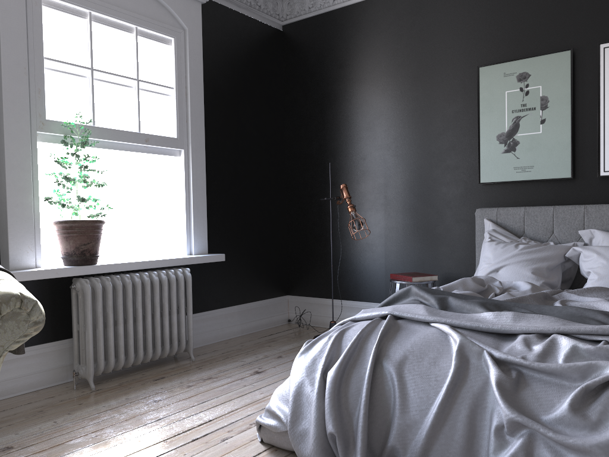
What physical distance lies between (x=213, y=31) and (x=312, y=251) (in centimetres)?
258

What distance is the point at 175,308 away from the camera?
4.49m

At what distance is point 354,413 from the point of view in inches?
94.6

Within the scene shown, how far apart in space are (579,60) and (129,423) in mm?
4392

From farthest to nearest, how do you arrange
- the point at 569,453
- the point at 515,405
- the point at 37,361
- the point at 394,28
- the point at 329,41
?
the point at 329,41 → the point at 394,28 → the point at 37,361 → the point at 515,405 → the point at 569,453

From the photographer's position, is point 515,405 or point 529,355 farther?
point 529,355

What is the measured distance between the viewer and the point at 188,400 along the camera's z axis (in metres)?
3.62

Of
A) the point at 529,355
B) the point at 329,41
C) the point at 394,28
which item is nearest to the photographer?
the point at 529,355

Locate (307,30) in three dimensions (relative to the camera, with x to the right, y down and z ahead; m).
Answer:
(0.04, -2.37, 6.01)

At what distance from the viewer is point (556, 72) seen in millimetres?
4428

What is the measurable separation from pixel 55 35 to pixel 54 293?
194 centimetres

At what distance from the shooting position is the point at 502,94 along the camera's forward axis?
4.70 metres

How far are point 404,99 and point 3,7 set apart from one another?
352 centimetres

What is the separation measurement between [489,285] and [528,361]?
4.57ft

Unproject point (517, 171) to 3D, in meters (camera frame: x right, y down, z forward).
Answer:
(1.88, -0.59, 4.65)

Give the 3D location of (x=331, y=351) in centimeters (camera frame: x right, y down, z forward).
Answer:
(14, 57, 266)

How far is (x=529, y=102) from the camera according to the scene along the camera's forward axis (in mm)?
4567

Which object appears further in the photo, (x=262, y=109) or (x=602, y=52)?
(x=262, y=109)

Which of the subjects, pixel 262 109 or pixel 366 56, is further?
pixel 262 109

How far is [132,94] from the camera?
14.8ft

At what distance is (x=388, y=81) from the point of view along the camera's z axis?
17.8 ft

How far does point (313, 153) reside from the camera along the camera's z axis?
6033mm

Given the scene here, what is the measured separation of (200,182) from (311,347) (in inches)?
104
